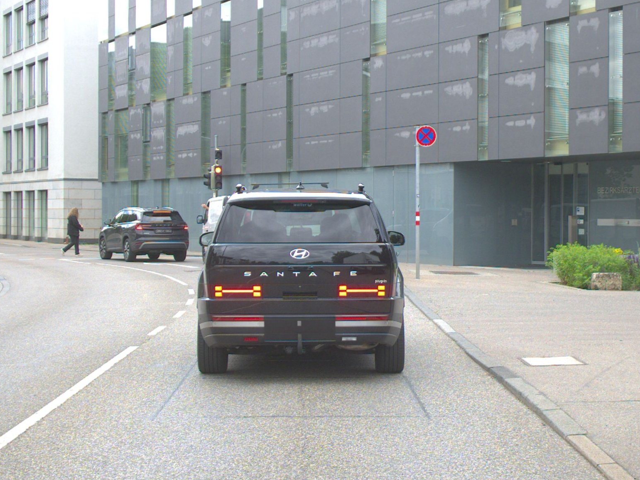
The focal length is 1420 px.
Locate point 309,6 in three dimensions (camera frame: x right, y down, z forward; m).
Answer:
(-0.35, -7.62, 46.68)

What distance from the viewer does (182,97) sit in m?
58.2

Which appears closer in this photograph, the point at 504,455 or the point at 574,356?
the point at 504,455

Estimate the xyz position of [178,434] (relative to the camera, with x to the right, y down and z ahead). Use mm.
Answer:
(-964, 1324, 9735)

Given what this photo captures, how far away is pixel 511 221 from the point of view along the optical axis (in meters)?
38.5

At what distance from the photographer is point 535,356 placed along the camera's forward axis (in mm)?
14534

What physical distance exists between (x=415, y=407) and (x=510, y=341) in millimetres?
5288

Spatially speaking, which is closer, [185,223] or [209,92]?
[185,223]

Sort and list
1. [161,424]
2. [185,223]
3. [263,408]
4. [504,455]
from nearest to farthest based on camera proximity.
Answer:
[504,455] → [161,424] → [263,408] → [185,223]

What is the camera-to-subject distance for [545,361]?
14.0 meters

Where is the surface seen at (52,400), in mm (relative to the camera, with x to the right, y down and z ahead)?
(-2149, 1277, 11439)

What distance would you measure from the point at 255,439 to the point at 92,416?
5.41 feet

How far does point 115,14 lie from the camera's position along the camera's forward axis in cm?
7301

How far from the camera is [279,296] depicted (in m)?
11.9

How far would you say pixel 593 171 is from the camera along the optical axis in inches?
1497

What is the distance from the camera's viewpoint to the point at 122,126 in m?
65.1

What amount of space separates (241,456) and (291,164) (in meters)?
39.4

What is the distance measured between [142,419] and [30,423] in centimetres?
79

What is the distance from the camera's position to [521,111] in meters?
35.3

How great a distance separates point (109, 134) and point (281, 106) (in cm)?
2603

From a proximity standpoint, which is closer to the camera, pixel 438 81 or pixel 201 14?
pixel 438 81

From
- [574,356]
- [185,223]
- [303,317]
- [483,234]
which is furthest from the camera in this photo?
[185,223]

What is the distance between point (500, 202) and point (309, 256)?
27.0m
